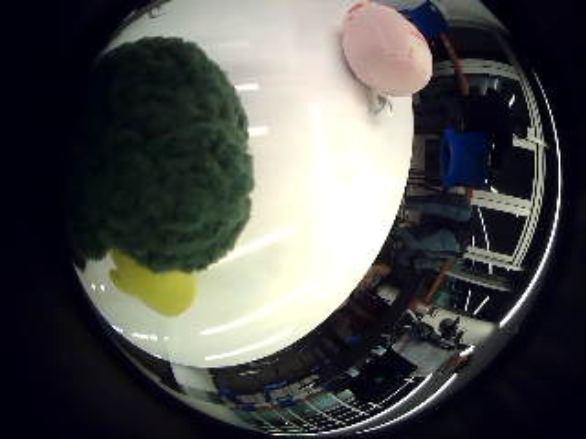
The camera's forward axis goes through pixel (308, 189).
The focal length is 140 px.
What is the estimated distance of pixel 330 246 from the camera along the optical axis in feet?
0.49

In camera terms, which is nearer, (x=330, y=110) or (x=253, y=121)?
(x=253, y=121)

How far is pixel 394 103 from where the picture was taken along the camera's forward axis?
0.20 metres

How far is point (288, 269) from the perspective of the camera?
0.12 m

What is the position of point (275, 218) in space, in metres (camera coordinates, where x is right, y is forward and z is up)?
(-0.029, 0.108, -0.026)

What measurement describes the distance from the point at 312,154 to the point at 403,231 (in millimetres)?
1245

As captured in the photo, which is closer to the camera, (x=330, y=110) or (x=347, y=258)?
(x=330, y=110)

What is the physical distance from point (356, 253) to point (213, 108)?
21.7cm

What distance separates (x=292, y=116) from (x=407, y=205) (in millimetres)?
1343

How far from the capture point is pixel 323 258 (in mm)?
146

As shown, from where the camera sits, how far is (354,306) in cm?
99.3

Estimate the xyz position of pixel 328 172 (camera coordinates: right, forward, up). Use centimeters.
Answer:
(1.8, 13.2, 1.3)

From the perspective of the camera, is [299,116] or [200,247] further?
[299,116]

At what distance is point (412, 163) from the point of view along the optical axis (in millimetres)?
1959

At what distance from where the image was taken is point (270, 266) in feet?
0.36

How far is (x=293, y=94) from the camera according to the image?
0.10m

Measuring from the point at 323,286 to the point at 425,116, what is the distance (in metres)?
2.50

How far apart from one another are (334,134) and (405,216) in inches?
101.72

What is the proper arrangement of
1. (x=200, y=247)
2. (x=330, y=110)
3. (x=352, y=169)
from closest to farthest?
(x=200, y=247) → (x=330, y=110) → (x=352, y=169)

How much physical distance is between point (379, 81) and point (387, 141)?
102 millimetres

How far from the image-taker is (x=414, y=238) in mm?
858

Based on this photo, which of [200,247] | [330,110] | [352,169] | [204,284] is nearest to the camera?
[200,247]

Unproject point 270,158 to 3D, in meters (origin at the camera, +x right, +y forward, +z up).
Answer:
(-0.030, 0.099, 0.021)
